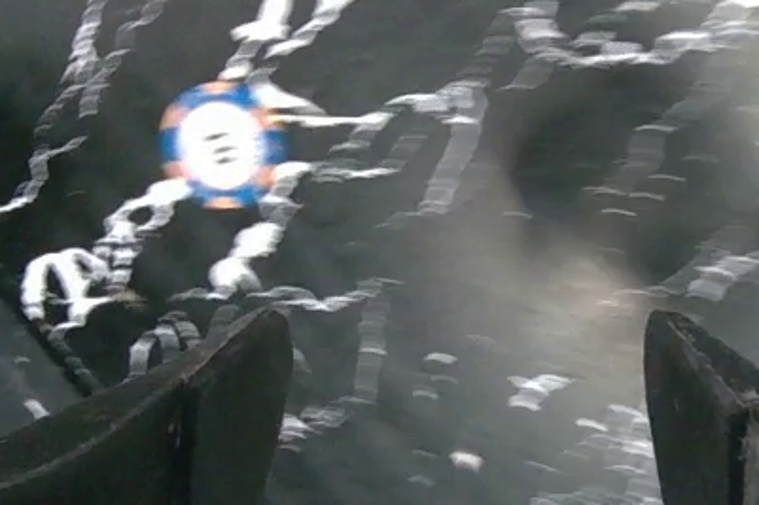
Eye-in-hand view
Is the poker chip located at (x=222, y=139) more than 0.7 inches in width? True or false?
true
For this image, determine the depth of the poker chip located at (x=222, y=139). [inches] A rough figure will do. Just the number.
10
